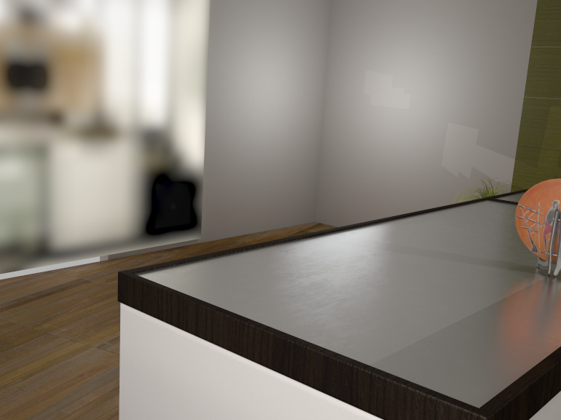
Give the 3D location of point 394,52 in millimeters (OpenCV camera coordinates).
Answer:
(1110, -1531, 6325)

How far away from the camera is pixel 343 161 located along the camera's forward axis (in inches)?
270

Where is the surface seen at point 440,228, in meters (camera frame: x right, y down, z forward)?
(0.41, 0.05, 1.66)

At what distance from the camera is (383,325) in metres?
0.94

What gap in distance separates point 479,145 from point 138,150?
3004 mm

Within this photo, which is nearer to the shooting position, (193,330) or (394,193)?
(193,330)

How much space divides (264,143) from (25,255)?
2.59 meters

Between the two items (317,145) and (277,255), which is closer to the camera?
(277,255)

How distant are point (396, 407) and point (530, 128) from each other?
207 inches

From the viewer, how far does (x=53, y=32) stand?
14.8ft

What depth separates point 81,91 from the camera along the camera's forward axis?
474 cm

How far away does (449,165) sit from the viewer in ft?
19.9

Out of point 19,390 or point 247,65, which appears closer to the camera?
point 19,390

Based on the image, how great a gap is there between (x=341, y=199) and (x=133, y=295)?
5.92 m

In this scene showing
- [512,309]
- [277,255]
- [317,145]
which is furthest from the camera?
[317,145]

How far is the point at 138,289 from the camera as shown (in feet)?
3.50

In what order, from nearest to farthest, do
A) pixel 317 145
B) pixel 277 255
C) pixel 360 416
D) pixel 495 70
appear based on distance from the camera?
pixel 360 416 → pixel 277 255 → pixel 495 70 → pixel 317 145

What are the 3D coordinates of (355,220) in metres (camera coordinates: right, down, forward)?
(0.79, 0.12, 6.83)

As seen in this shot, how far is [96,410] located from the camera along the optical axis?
112 inches

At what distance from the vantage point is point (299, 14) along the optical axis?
6414 mm

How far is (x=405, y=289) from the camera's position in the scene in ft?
3.67

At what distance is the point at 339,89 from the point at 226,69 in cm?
148

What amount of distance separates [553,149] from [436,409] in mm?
5206
